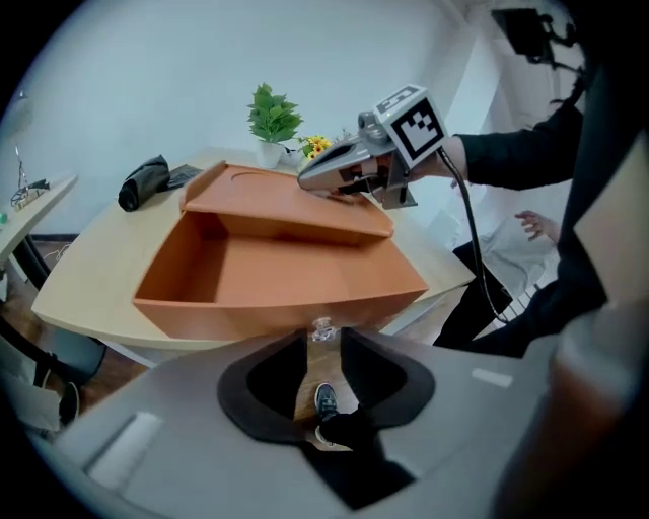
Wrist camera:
Operator: Range to the spot at pixel <348, 227> (millimeters)?
Robot: 164
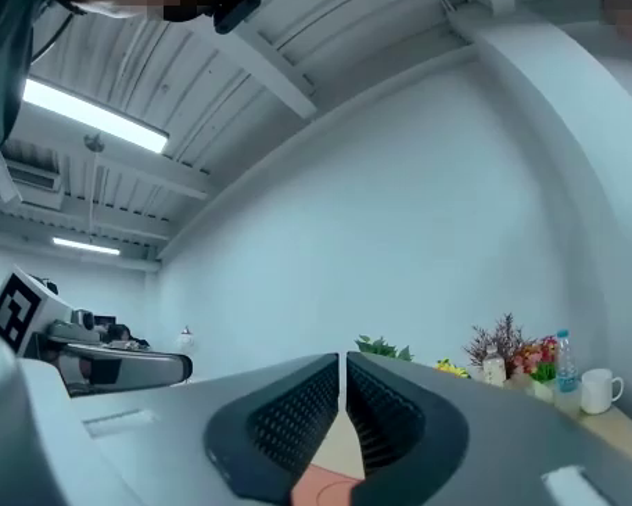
Operator: Range to the spot at pixel <194, 304> (millimeters)?
Robot: 2428
